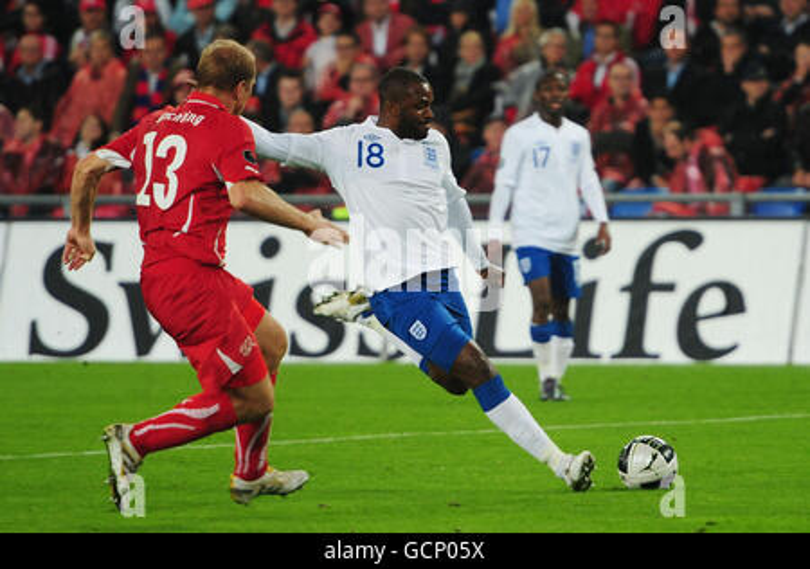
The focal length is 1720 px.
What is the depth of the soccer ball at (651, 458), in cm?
889.1
